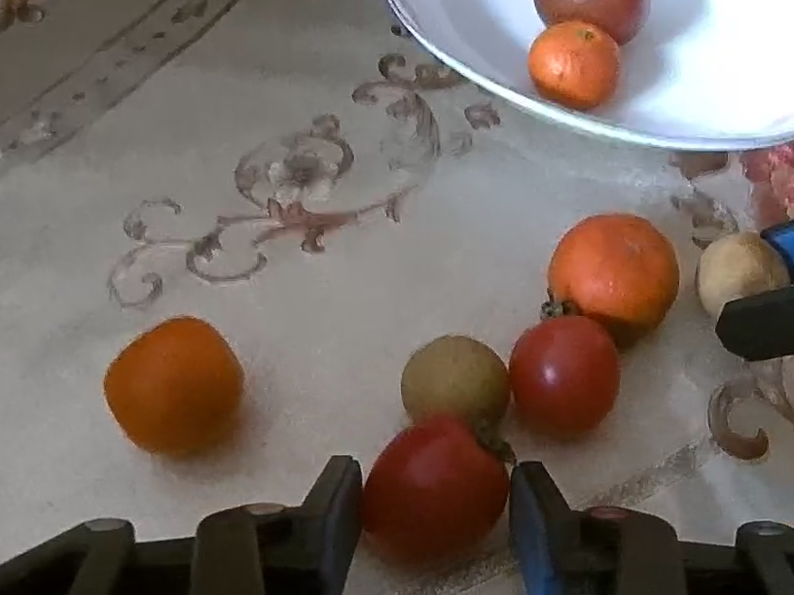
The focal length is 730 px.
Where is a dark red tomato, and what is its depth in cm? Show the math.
Pixel: (565, 371)
Edge pixels: (564, 316), (564, 437)
Size in the image = 437 − 316 = 121 px
Physical size ≈ 3.0 cm
Depth = focal length × physical size / size in the image = 730 × 3.0 / 121 = 18.1 cm
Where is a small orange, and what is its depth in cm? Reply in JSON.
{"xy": [176, 389], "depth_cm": 15.5}
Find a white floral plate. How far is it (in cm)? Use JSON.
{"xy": [743, 55], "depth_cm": 25.8}
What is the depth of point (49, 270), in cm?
19.9
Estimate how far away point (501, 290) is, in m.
0.206
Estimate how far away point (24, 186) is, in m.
0.216
